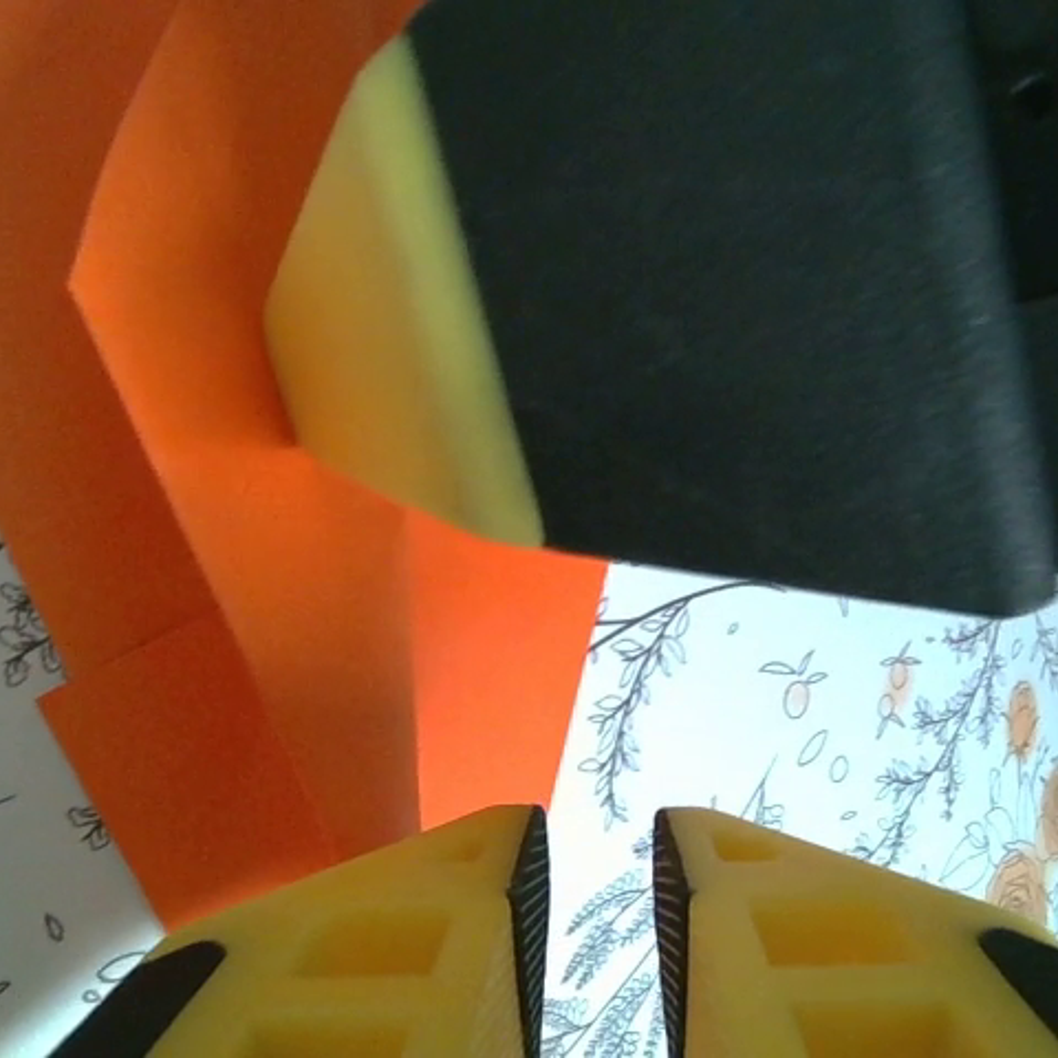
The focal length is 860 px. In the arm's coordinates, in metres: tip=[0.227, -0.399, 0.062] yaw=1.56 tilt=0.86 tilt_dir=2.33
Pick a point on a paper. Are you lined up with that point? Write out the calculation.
Paper: pixel (247, 552)
Spot straight below the gripper: (418, 790)
Error right in the image ≈ -0.032 m
Error up in the image ≈ 0.033 m
Image right, in the arm's axes = (cos(yaw), sin(yaw)) = (cos(1.56), sin(1.56)) = (0.011, 1.000)
Image up, in the arm's axes = (-sin(yaw), cos(yaw)) = (-1.000, 0.011)
Move = error right × image right + error up × image up = -0.032 × (0.011, 1.000) + 0.033 × (-1.000, 0.011) = (-0.033, -0.032) m
New position = tip + move = (0.227, -0.399) + (-0.033, -0.032) = (0.194, -0.431) m
Length of the move = √((-0.033)² + (-0.032)²) = 0.046 m
Lined up (within 0.02 m)? 0.046 ≥ 0.02, so no
